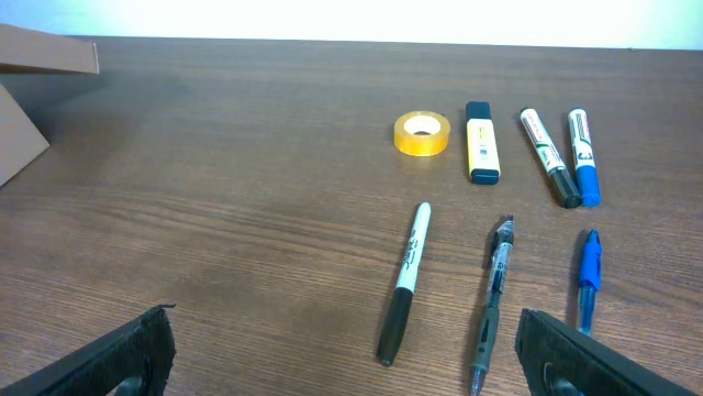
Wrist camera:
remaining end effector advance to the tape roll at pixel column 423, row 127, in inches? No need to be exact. Approximately 11 inches.
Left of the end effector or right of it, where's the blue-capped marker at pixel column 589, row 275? Right, judging by the image.
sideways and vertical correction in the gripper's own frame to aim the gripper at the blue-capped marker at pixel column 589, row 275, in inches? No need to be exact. It's 6 inches right and 3 inches down.
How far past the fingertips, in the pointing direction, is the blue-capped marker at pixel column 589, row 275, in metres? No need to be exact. About 0.12 metres along the axis.
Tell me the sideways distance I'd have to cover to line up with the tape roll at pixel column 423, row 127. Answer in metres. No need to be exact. Probably 0.07 metres right.
